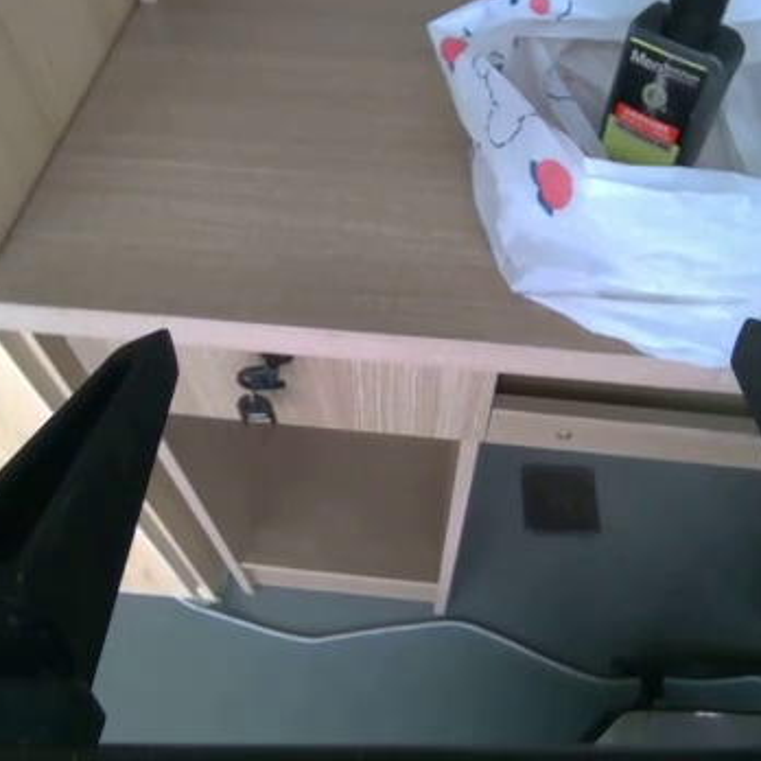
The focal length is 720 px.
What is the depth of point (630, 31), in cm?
41.7
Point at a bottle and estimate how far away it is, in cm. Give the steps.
Pixel: (683, 51)
Endpoints: (624, 52), (729, 82)
Span in pixels = sqrt((729 - 624)**2 + (82 - 52)**2) = 109 px
Real span ~ 6.2 cm
Depth = focal length * real span / span in pixels = 720 * 6.2 / 109 = 41.0 cm
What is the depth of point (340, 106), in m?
0.526
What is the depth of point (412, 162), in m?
0.494
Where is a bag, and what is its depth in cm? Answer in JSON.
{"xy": [663, 254], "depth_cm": 36.1}
